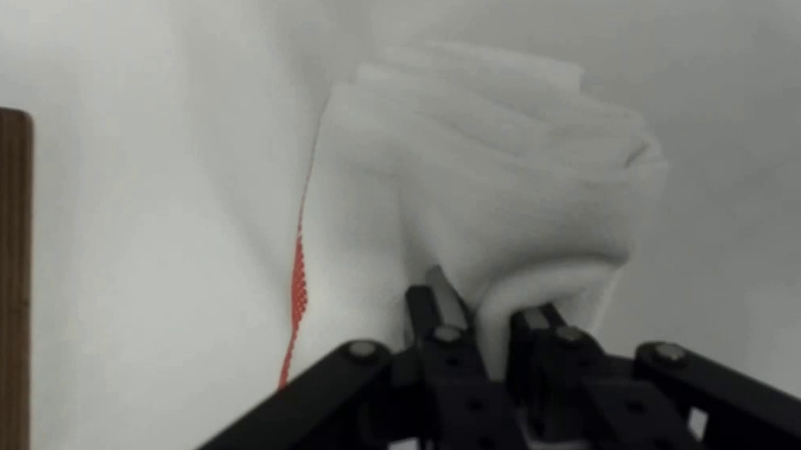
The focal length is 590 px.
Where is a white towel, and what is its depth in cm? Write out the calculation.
Pixel: (487, 174)
Edge pixels: (303, 203), (635, 240)
Size in pixels = sqrt((635 - 303)**2 + (240 - 203)**2) = 334 px
Physical size ~ 9.2 cm
Depth = focal length * physical size / size in pixels = 590 * 9.2 / 334 = 16.3 cm
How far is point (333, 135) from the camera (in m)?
0.175
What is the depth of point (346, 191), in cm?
17.1
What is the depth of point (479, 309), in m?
0.149
